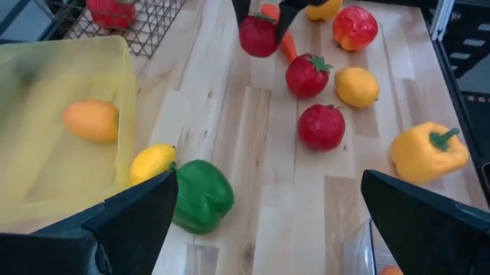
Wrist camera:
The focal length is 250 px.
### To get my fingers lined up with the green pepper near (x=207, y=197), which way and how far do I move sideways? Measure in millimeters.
Left by 54 mm.

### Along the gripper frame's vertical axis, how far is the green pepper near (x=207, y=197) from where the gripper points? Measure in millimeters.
Down by 95 mm.

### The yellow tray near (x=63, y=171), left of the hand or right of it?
Left.

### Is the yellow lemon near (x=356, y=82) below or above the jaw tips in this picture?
Above.

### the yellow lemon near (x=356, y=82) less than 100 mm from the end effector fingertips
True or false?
False.

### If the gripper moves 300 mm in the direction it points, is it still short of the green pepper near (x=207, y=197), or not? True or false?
False.

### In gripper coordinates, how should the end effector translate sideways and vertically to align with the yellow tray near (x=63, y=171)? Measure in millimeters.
Left by 266 mm, then down by 102 mm.

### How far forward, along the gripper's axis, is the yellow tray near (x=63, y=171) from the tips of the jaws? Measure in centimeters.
Approx. 20.9 cm.

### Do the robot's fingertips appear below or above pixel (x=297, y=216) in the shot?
Above.

